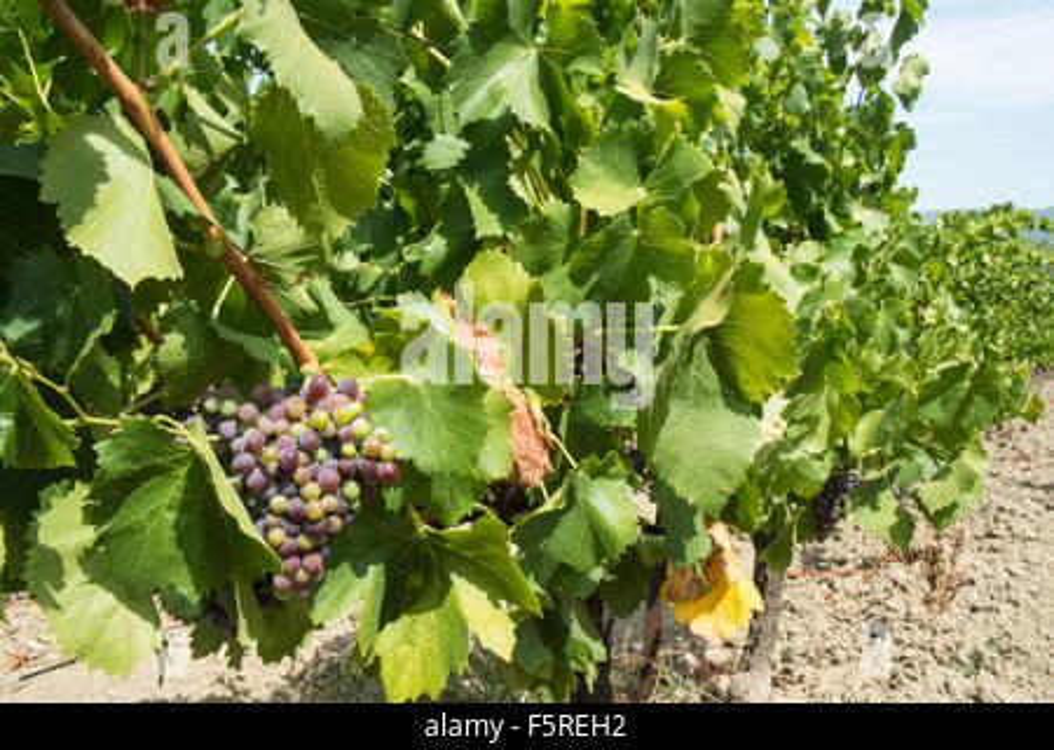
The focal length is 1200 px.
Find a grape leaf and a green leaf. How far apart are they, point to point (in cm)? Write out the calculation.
Grape leaf: pixel (87, 589), depth ≈ 75.6 cm
Green leaf: pixel (425, 596), depth ≈ 82.9 cm
Difference in the image plane ≈ 20.7 cm
Depth difference = 82.9 − 75.6 = 7.3 cm
Distance = √(difference in the image plane² + depth difference²) = √(20.7² + 7.3²) = 21.9 cm
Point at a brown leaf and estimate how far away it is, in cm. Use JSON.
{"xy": [523, 408], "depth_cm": 87.6}
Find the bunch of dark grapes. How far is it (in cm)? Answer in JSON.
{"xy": [300, 467], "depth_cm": 74.6}
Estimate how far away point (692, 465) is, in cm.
87.2
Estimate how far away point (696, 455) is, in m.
0.873
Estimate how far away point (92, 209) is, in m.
0.673
